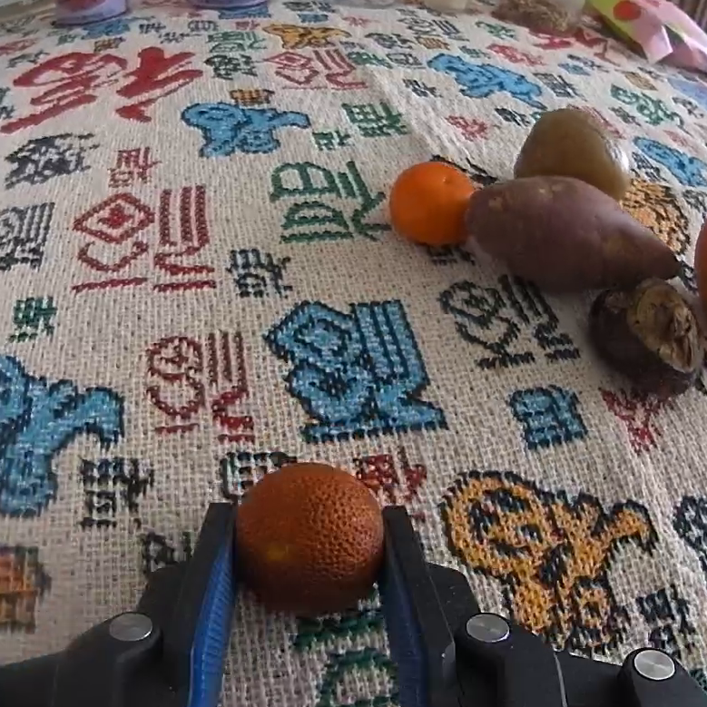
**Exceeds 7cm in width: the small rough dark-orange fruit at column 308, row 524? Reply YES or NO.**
NO

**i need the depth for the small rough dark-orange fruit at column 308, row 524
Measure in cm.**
10.4cm from the camera.

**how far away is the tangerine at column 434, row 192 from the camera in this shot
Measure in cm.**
Close to 18.3cm.

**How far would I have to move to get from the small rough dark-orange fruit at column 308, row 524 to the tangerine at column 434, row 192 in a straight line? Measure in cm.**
approx 12.8cm

